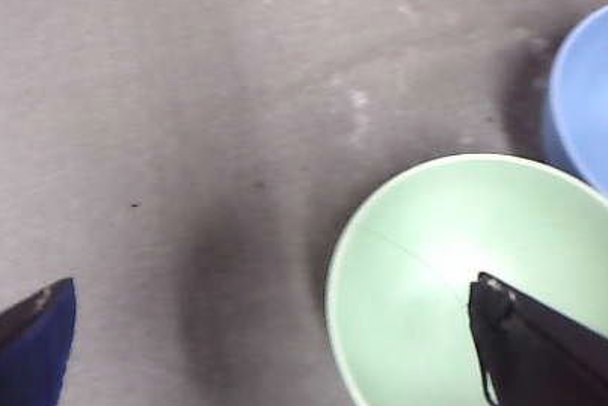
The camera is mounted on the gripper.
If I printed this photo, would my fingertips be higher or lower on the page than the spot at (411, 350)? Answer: higher
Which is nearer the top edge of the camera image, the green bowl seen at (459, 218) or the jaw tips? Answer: the green bowl seen at (459, 218)
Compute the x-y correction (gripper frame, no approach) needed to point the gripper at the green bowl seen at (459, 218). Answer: right: 9.7 cm, down: 8.2 cm
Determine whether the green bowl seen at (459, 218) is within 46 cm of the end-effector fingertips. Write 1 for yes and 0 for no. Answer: 1
